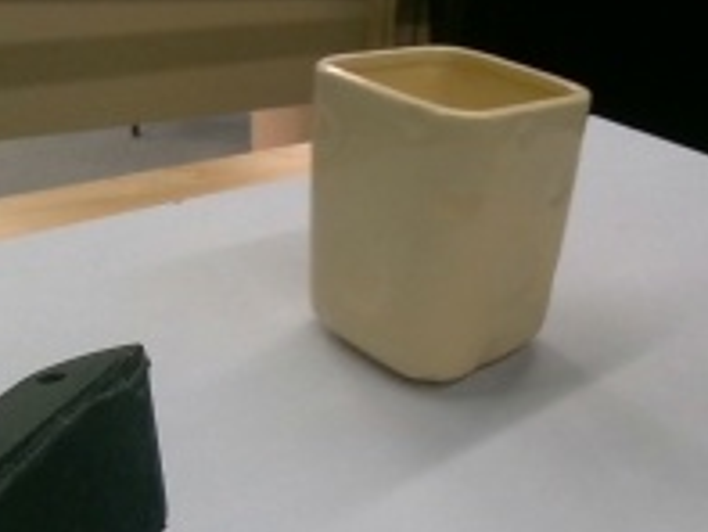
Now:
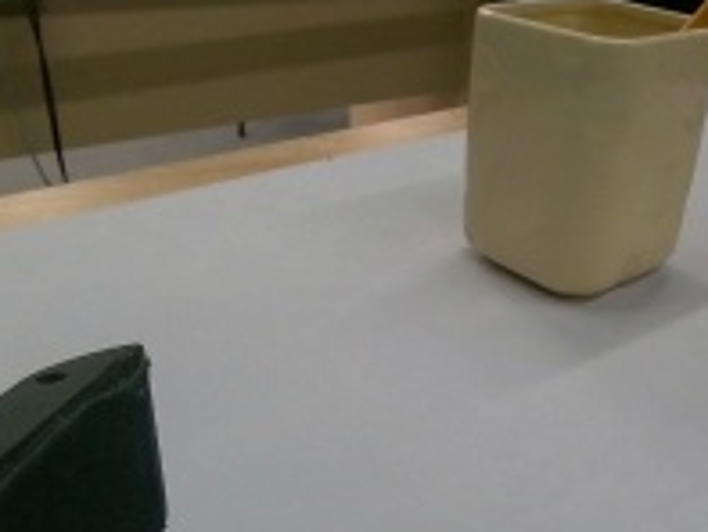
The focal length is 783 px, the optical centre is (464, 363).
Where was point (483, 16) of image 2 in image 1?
[324, 72]
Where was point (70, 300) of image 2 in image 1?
out of view
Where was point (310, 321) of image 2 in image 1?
hidden
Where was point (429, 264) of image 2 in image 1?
[273, 338]
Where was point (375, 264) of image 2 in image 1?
[211, 338]
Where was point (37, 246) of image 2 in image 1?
out of view
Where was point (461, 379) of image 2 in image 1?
[290, 491]
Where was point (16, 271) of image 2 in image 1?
out of view
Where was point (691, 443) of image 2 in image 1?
out of view
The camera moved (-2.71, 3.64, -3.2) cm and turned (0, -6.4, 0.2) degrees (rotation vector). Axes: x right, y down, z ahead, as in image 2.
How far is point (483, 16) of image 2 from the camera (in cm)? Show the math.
In image 1: (324, 72)
Lens distortion: small
Without the rotation = (324, 72) rotated by (0, 6.4, -0.2) degrees = (412, 76)
Disparity in x = 412 − 483 = -71 px
Pixels from centre = 412 − 464 = -52 px
Depth = (focal length × move right − pixels from centre × move ahead) ÷ disparity = (783 × (-2.71) − (-52) × (-3.2)) ÷ (-71) = (-2121.93 − 166.4) ÷ (-71) = -2288.33 ÷ (-71) = 32.2 cm
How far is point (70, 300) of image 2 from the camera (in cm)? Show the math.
In image 1: out of view, so can't triangulate
Estimated depth ≈ 32.8 cm
